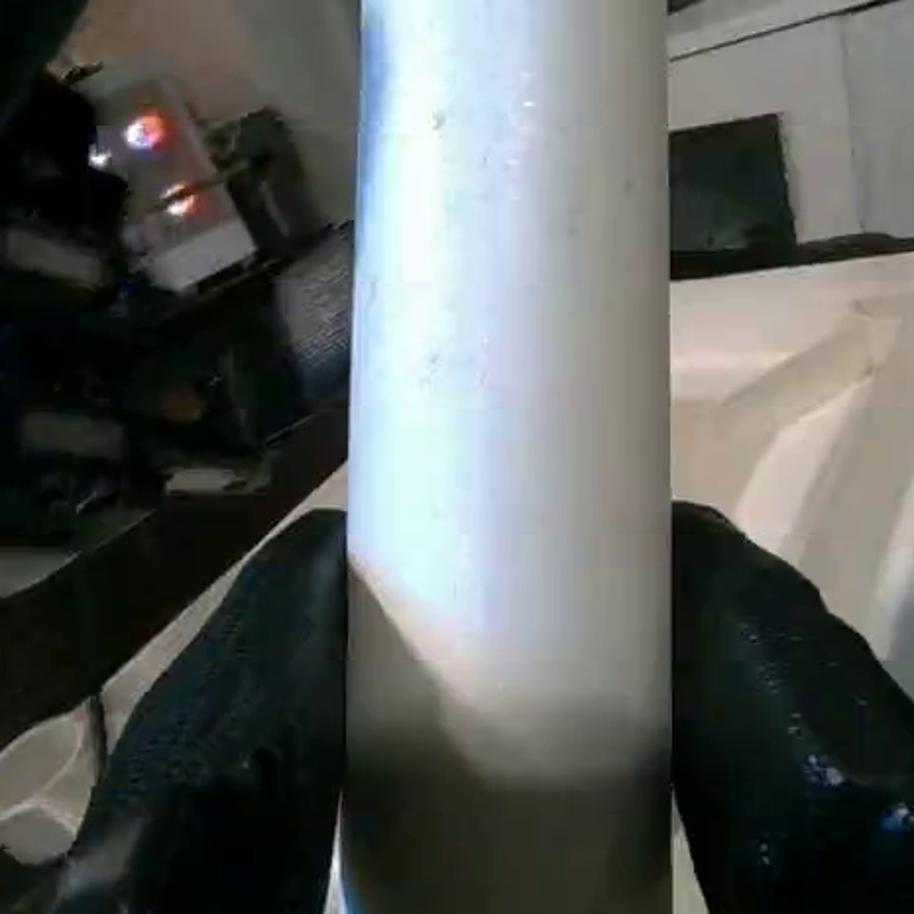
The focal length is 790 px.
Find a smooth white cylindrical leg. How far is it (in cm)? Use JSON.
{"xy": [510, 795], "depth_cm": 7.7}
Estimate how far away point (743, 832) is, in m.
0.07
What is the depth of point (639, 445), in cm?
8.5
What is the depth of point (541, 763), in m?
0.08
